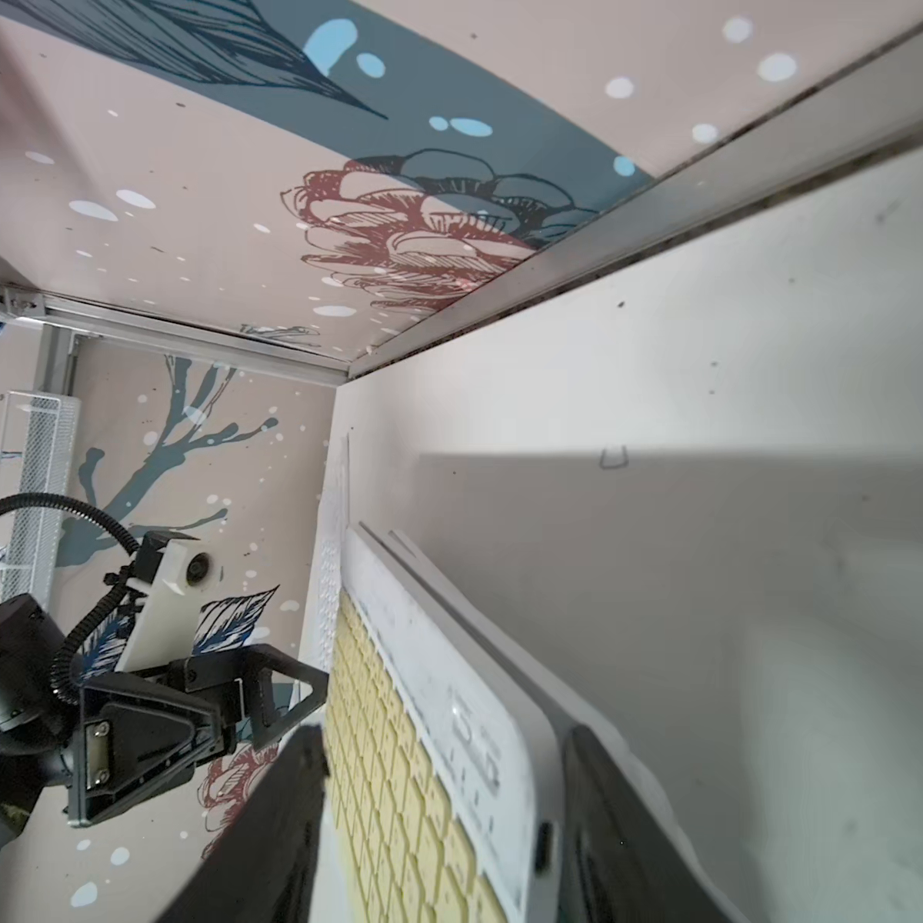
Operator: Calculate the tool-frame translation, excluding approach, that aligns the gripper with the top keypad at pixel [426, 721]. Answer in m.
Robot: 0.005 to the left, 0.035 down
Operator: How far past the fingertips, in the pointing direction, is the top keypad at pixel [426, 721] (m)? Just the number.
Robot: 0.034
